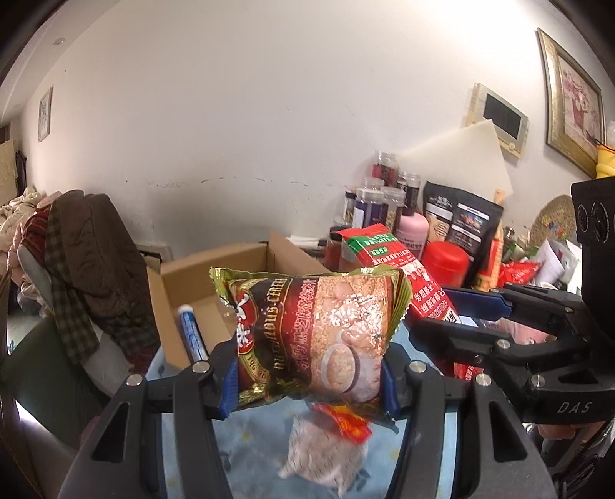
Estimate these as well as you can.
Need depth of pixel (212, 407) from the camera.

About 5.8 centimetres

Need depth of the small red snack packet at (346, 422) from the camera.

About 23.8 centimetres

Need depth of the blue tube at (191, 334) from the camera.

About 33.8 centimetres

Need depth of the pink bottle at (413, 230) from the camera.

About 52.2 centimetres

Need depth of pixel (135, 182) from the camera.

About 74.1 centimetres

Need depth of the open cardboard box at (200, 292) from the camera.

About 44.2 centimetres

